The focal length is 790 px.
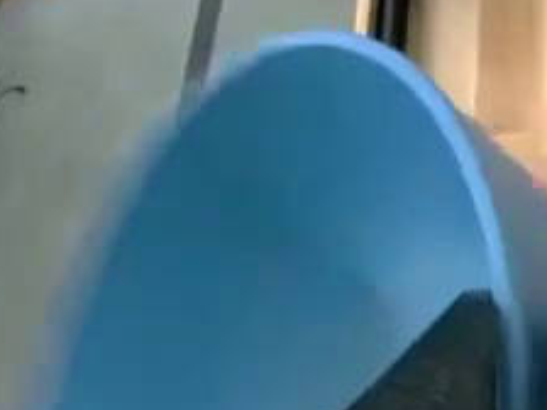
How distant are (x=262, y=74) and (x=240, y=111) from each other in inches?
0.49

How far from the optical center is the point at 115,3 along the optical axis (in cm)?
230.6

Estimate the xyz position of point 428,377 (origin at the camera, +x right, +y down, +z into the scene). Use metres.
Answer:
(0.015, 0.017, 0.075)

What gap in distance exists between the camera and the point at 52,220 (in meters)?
2.15

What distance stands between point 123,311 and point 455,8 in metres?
0.37

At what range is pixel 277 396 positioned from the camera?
201mm

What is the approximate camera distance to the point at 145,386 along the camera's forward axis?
19.7cm

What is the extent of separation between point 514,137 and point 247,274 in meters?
0.29

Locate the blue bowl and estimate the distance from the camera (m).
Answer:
(284, 301), 0.200 m

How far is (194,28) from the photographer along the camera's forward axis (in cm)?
206.7

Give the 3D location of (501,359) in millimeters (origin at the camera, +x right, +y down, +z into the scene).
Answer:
(27, 19, 92)

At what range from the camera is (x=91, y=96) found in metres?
2.23

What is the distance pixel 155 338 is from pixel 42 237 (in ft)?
6.65

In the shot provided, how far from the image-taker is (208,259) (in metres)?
0.20

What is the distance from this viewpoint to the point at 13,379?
2.05 meters
